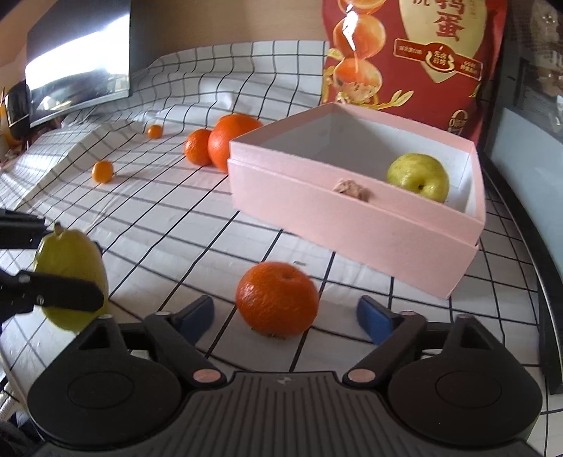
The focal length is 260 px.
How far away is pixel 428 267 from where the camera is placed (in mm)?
160

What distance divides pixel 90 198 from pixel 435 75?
0.47 meters

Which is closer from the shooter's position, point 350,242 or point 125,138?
point 350,242

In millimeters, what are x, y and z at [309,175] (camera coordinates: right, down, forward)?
(18, -43, 180)

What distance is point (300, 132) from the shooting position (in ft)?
0.92

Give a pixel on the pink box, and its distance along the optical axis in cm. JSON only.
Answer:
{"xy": [355, 224], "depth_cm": 17.9}

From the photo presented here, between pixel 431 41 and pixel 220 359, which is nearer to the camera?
pixel 220 359

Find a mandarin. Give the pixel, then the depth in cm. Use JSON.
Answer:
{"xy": [278, 299], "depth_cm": 12.8}

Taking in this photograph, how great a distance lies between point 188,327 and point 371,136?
0.31m

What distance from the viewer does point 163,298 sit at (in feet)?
0.55

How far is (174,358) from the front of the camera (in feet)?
0.20

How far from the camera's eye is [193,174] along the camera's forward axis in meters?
0.31

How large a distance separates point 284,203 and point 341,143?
0.611 feet

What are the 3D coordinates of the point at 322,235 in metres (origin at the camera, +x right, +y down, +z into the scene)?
(0.029, -0.002, 0.202)

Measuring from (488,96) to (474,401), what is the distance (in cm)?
39.8

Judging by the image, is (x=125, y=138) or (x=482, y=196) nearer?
(x=482, y=196)

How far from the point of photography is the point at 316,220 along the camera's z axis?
198 mm

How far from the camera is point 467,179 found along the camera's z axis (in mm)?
236

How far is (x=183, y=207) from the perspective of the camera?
9.87 inches
